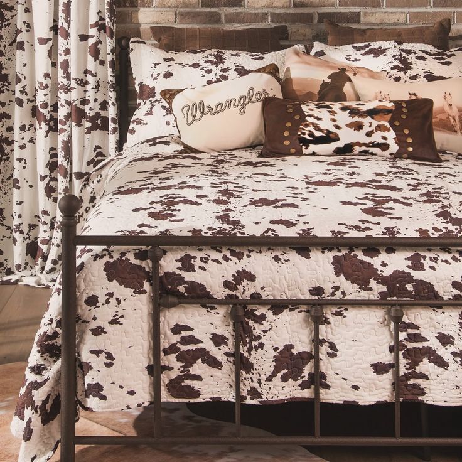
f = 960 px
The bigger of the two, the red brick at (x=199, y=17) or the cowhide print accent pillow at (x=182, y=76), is the cowhide print accent pillow.
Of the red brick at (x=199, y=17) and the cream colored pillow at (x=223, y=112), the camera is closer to the cream colored pillow.
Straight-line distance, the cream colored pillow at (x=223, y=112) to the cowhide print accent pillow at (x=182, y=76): 0.44 m.
